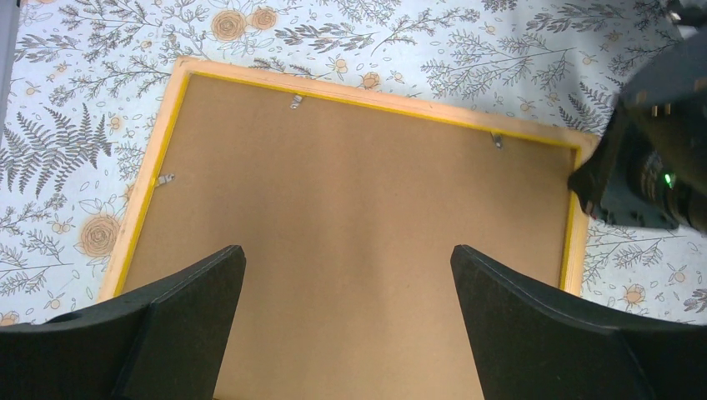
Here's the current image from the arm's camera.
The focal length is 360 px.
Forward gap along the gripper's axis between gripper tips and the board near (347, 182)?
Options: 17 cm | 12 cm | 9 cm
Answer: 17 cm
